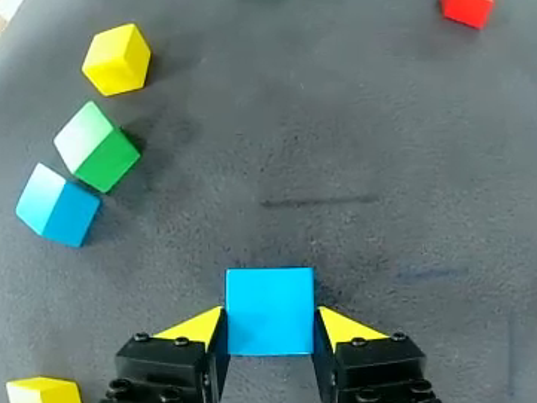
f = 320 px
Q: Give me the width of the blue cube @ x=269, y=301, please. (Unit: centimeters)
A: 2.8 cm
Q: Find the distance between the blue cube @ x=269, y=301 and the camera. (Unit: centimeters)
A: 9.8 cm
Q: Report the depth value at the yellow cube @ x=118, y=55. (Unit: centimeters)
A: 14.4 cm
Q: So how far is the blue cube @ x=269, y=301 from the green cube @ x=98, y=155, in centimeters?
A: 10.4 cm
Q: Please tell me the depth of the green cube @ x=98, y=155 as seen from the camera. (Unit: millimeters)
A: 130 mm
